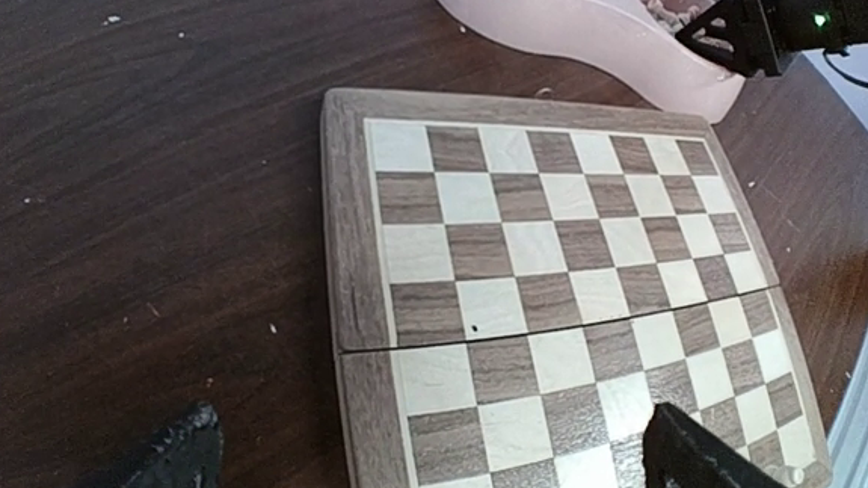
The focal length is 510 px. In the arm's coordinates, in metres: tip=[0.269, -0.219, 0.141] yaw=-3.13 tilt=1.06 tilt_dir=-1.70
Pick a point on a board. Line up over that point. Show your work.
Board: at (551, 269)
Spot straight below the gripper: (366, 463)
Gap right in the image ≈ 0.087 m
Gap up in the image ≈ 0.095 m
Image right, in the arm's axes = (cos(yaw), sin(yaw)) = (cos(-3.13), sin(-3.13)) = (-1.000, -0.012)
Image up, in the arm's axes = (-sin(yaw), cos(yaw)) = (0.012, -1.000)
Move = gap right * image right + gap up * image up = 0.087 * (-1.000, -0.012) + 0.095 * (0.012, -1.000) = (-0.086, -0.096) m
Target = tip + move = (0.269, -0.219) + (-0.086, -0.096) = (0.183, -0.315) m
Distance to move = sqrt((-0.086)^2 + (-0.096)^2) = 0.129 m
Lined up already (within 0.02 m)? 0.129 >= 0.02, so no
